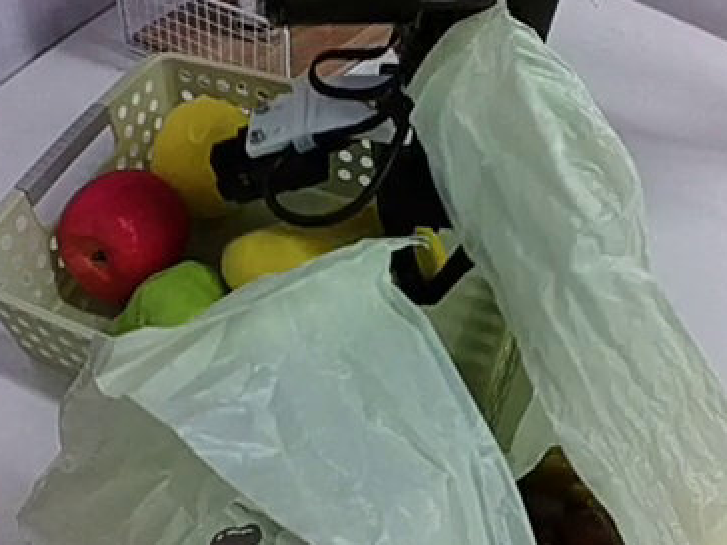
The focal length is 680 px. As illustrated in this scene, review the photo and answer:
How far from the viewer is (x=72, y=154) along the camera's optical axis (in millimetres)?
378

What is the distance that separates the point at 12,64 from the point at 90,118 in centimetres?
28.7

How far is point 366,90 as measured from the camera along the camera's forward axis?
285 mm

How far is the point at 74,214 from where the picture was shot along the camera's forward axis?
353 millimetres

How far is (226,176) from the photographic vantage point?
303mm

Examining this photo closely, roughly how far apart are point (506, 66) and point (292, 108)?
0.128m

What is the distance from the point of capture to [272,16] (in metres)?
0.228

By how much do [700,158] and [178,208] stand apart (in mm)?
417

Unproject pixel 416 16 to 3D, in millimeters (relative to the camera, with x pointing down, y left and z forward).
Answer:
(-93, -18, 237)

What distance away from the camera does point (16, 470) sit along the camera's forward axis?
332 millimetres

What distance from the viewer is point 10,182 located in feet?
1.542

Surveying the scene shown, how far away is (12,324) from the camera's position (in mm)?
338

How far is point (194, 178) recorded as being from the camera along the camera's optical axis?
40.0 cm

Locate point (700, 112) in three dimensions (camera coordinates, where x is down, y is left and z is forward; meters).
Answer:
(-0.153, -0.307, 0.566)

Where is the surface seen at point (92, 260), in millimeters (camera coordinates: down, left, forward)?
(-8, 151, 361)
